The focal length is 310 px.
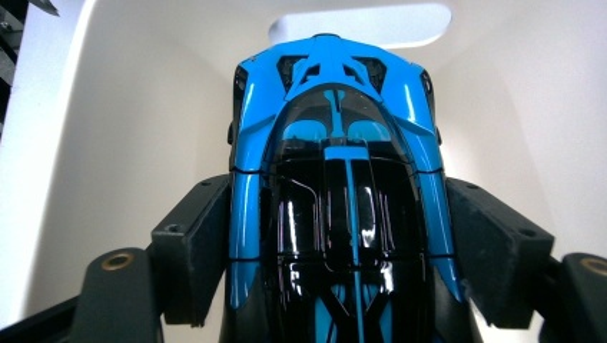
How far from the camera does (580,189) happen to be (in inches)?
8.34

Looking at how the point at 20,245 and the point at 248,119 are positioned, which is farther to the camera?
the point at 20,245

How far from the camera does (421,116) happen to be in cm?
9.5

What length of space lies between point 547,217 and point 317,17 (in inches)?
9.06

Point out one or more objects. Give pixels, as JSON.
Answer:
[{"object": "blue toy car", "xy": [337, 142]}]

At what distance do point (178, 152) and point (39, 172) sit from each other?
0.345 ft

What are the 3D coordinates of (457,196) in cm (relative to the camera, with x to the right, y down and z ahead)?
(4.3, 0.7, 8.6)

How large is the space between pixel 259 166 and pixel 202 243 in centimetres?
2.7

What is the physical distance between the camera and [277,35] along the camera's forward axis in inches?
10.26

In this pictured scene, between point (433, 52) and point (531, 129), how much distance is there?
94mm

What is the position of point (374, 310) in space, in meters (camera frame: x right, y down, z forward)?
(0.017, 0.033, 0.074)

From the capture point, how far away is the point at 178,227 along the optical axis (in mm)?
69

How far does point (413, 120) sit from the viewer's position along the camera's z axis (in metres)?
0.094

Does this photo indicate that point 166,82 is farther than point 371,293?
Yes

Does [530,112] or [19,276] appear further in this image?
[530,112]

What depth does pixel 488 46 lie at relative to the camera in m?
0.251

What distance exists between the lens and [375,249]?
0.078 m

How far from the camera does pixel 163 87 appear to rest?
0.788ft
